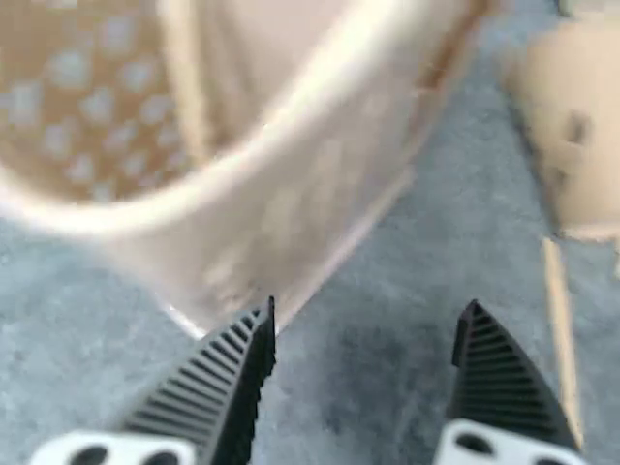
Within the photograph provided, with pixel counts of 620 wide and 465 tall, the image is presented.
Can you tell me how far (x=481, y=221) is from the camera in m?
0.202

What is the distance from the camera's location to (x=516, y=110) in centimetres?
21.8

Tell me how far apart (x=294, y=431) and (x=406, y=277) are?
0.252 feet

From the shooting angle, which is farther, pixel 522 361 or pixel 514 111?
pixel 514 111

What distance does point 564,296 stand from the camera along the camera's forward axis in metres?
0.196

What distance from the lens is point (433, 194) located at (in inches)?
7.87

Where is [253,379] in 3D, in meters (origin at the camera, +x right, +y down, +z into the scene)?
(-0.011, 0.036, 0.104)

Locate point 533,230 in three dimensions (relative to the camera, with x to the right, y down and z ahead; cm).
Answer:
(10.8, 0.1, 20.4)

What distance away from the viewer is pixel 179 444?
0.073 meters

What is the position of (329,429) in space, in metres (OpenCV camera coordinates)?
(0.012, 0.077, 0.169)

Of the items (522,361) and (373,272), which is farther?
(373,272)

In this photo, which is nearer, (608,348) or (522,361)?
(522,361)

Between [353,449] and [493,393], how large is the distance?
0.098 metres

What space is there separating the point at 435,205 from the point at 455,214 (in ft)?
0.034

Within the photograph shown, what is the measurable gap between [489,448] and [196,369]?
58 mm

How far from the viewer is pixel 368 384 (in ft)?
0.581

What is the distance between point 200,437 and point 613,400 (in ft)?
0.611

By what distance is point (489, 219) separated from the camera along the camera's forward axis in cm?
20.3

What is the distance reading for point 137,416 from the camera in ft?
0.271

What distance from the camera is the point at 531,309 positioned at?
0.192 metres

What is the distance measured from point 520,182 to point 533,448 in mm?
166
